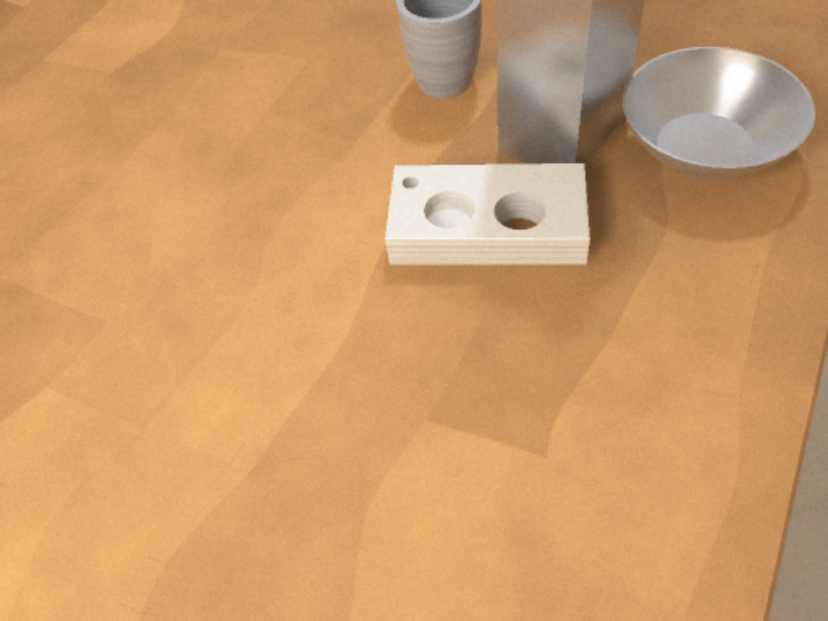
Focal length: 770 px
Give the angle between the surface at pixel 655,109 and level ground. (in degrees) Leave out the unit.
47
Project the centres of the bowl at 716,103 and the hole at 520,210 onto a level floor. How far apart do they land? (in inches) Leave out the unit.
4.5
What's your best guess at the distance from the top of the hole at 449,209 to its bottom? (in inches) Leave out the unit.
0.3
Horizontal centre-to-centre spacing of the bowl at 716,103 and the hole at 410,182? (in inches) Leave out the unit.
6.2
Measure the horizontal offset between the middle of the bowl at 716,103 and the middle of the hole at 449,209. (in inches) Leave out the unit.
5.7
